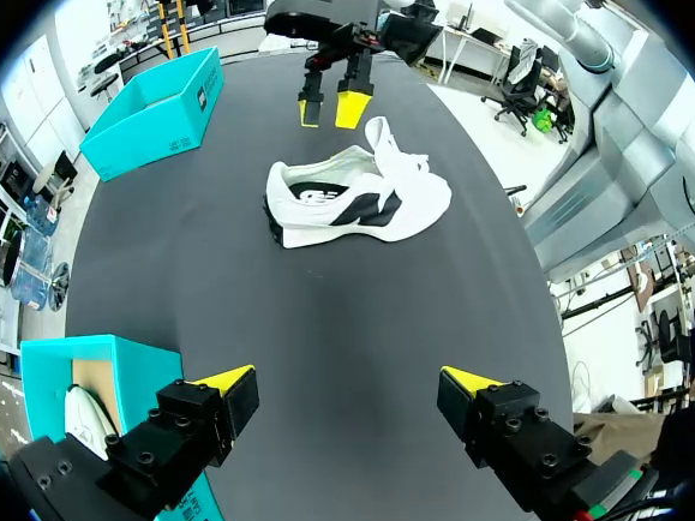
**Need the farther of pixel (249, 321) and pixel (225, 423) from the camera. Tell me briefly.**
Pixel (249, 321) lies farther out.

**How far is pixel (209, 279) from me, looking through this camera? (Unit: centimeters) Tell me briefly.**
Estimated at 33.0 centimetres.

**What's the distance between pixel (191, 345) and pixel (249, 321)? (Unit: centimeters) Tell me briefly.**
They're about 9.4 centimetres apart.

